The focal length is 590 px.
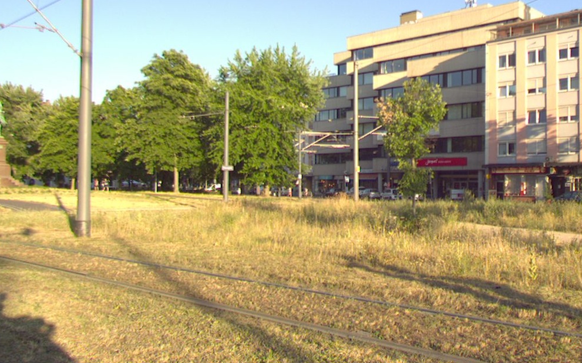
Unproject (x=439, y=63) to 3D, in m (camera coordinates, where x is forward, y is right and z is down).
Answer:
(69.81, 18.22, -14.11)

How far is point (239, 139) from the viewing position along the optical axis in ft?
205

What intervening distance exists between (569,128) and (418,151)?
41.7 meters

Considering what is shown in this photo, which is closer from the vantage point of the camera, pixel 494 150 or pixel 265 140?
pixel 494 150

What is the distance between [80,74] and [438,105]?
10.5 m

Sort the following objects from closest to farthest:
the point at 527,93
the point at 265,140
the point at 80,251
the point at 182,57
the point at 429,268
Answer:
the point at 429,268
the point at 80,251
the point at 527,93
the point at 265,140
the point at 182,57

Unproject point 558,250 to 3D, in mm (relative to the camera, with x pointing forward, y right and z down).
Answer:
(11981, 5739, 1451)

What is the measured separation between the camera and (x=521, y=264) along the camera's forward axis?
10286 mm

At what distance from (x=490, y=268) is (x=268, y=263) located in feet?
14.0

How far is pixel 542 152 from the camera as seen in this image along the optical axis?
54.3 metres

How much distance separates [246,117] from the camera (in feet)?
200

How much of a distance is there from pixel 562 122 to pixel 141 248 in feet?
158

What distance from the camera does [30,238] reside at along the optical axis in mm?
18945

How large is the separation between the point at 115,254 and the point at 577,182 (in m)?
40.5

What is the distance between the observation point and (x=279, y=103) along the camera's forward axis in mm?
60391

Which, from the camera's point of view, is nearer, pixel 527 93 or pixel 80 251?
pixel 80 251

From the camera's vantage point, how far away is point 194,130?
72411 millimetres

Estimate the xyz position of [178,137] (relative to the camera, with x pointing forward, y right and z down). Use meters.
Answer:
(66.96, -12.19, -4.74)

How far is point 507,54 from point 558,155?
11545 millimetres

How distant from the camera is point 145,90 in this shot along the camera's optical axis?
6793 centimetres

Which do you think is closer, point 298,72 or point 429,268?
point 429,268

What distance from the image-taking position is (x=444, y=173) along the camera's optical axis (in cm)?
7613

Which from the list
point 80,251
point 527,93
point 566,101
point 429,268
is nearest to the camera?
point 429,268
